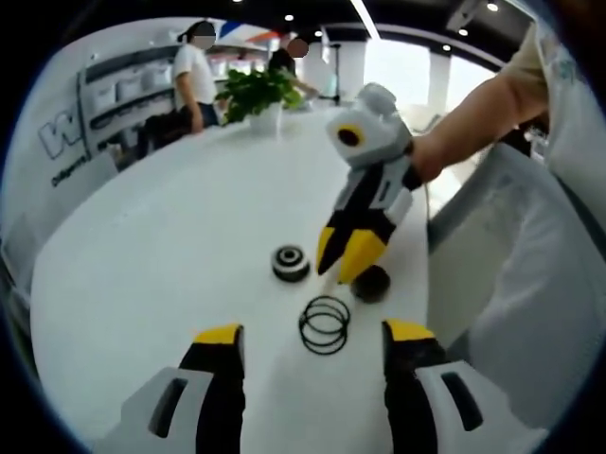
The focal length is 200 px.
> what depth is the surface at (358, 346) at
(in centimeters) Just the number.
16.1
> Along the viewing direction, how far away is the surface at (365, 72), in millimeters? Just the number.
3208
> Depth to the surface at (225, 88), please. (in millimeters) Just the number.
626
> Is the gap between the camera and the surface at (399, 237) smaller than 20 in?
Yes.
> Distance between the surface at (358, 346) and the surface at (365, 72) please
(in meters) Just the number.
4.852
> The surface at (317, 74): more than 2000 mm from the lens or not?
Yes.
